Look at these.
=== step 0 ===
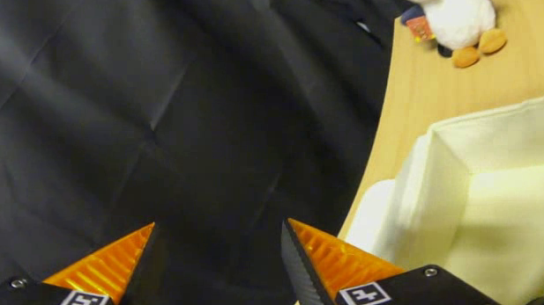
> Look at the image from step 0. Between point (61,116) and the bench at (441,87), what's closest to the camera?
The bench at (441,87).
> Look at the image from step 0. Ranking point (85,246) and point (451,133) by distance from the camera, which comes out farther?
Point (85,246).
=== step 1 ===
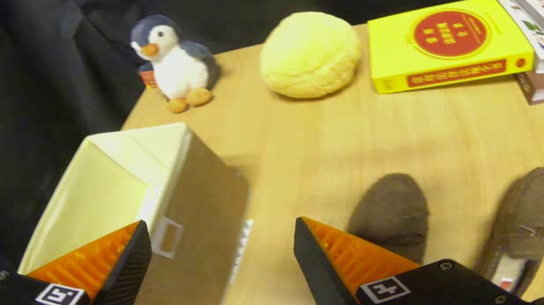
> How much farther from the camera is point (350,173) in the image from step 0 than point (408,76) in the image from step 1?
57.6 cm.
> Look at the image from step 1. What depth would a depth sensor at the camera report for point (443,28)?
Roughly 37.9 cm.
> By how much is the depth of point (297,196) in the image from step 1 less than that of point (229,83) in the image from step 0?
35.9 cm.
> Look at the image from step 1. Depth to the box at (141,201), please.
Roughly 42.0 cm.
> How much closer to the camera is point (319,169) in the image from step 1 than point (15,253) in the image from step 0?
10.4 cm.
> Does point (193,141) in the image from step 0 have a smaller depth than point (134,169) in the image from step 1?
No.
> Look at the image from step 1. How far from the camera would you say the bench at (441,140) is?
Roughly 34.6 cm.
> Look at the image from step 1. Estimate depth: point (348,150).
Roughly 39.6 cm.
